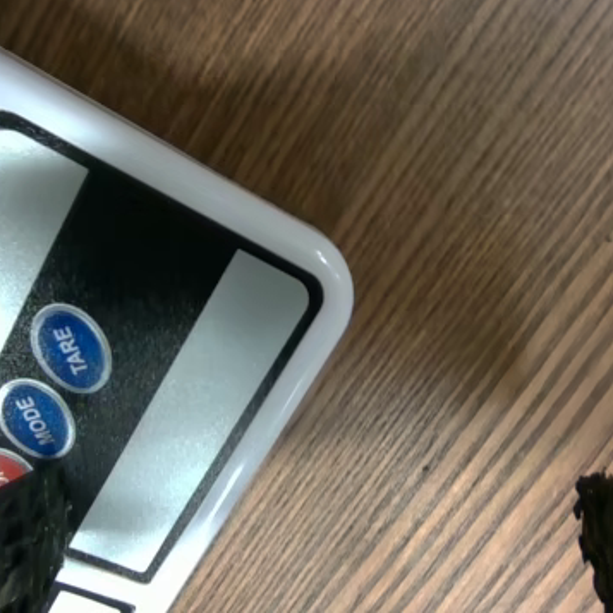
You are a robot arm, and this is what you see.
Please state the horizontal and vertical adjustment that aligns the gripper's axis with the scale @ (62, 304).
left 1.6 inches, then up 1.4 inches

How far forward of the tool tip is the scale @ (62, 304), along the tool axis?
0.2 inches

